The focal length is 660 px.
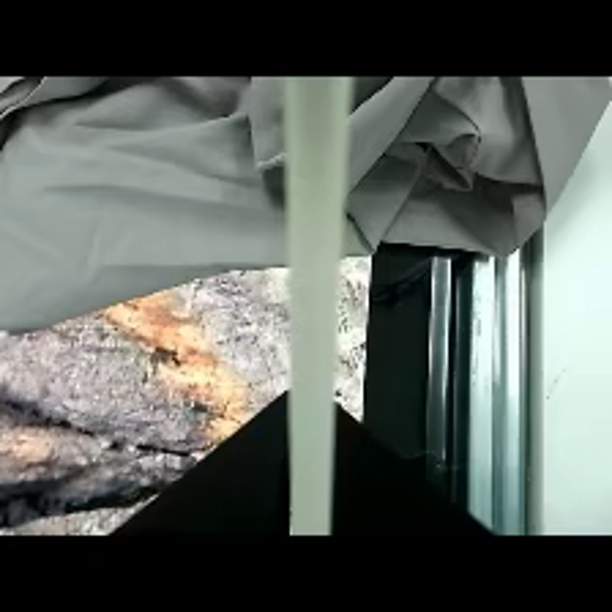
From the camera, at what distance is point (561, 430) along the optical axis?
1.333 feet

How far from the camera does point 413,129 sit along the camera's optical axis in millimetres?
374

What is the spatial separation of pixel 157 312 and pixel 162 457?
82 millimetres

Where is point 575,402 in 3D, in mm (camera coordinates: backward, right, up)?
(-409, 180, -55)

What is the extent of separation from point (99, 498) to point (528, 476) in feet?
0.838

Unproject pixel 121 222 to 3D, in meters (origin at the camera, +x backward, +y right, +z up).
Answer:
(-0.359, -0.090, 0.051)

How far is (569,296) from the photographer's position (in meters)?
0.422

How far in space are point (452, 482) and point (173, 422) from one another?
0.581ft

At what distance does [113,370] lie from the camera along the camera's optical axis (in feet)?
1.197

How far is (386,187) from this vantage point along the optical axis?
408 mm

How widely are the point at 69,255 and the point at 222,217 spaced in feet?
0.286

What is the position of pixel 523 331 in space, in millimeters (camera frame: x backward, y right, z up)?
(-427, 154, -11)

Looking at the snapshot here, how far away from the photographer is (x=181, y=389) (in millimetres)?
367

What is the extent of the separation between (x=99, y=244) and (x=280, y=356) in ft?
0.392

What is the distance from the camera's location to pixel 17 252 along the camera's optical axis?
0.350 metres

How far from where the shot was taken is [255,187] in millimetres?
387

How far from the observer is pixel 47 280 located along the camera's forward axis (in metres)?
0.351

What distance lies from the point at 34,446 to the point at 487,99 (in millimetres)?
307
